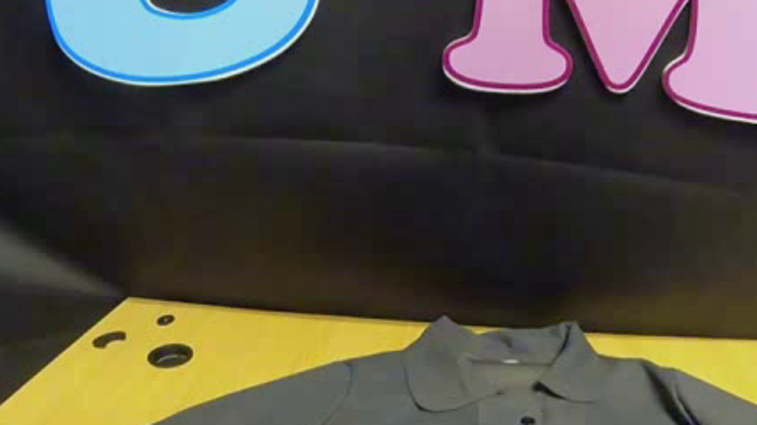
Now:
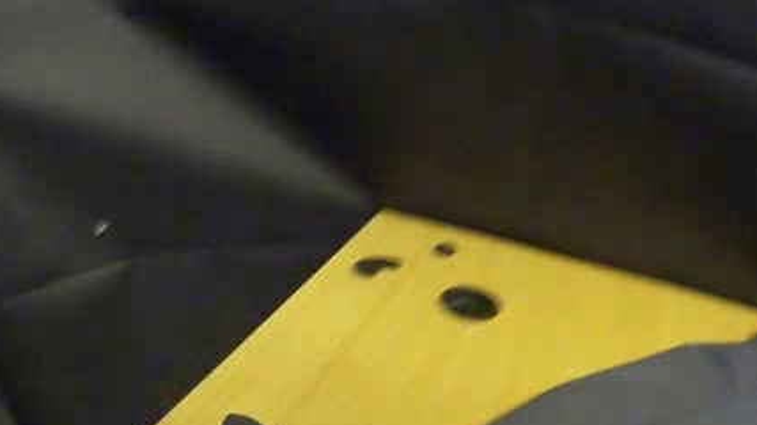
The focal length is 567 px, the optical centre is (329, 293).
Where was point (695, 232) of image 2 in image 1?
[337, 271]
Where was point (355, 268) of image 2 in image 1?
[93, 343]
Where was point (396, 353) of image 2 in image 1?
[103, 400]
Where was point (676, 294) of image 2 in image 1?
[351, 324]
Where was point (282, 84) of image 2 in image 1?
[23, 214]
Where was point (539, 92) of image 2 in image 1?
[178, 193]
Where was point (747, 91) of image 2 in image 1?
[320, 156]
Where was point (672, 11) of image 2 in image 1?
[242, 113]
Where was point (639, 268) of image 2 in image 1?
[313, 308]
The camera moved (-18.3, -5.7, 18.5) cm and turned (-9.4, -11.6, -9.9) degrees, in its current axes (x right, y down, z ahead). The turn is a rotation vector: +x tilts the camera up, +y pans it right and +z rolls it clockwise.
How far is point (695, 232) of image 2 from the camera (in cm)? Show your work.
In image 1: (337, 271)
Lens distortion: too large to triangulate
Estimated depth ≈ 44.2 cm
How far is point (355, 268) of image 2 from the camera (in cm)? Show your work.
In image 1: (93, 343)
Lens distortion: too large to triangulate
Estimated depth ≈ 54.0 cm
